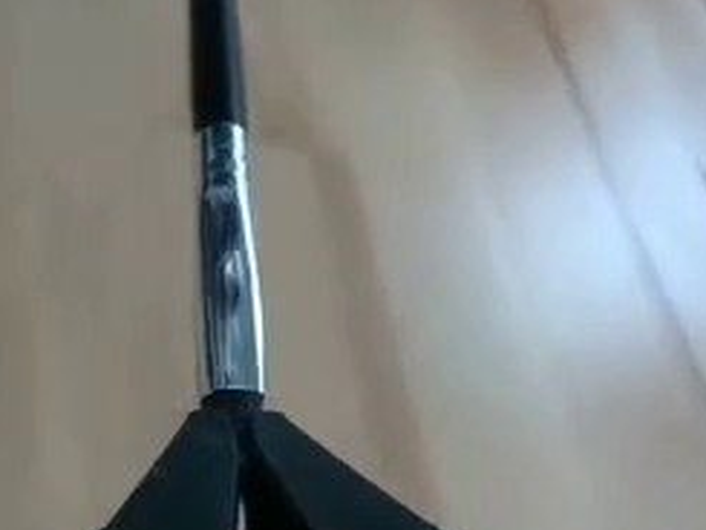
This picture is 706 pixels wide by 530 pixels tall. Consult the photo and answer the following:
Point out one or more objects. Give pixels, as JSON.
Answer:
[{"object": "thin dark makeup brush", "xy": [208, 79]}, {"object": "silver ferrule", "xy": [231, 324]}]

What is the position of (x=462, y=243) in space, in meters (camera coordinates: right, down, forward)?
(0.027, -0.006, 0.257)

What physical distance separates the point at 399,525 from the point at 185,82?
181 mm

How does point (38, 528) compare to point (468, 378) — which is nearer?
point (38, 528)

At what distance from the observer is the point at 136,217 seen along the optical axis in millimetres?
210

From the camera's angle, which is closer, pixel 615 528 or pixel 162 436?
pixel 162 436

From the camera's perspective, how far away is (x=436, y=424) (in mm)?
222

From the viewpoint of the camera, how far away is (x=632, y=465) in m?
0.246

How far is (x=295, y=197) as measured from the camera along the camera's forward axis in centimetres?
23.7

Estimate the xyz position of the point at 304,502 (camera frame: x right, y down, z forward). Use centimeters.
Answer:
(-0.4, 2.0, 8.1)

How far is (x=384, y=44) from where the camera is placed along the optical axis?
28.4 cm

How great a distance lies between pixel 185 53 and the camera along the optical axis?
0.243 m

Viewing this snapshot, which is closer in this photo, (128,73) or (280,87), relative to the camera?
(128,73)

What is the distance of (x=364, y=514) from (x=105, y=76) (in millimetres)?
173

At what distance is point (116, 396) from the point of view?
185mm

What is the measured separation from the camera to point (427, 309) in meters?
0.239

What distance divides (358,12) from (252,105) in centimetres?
5.9

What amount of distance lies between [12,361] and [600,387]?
15.1cm
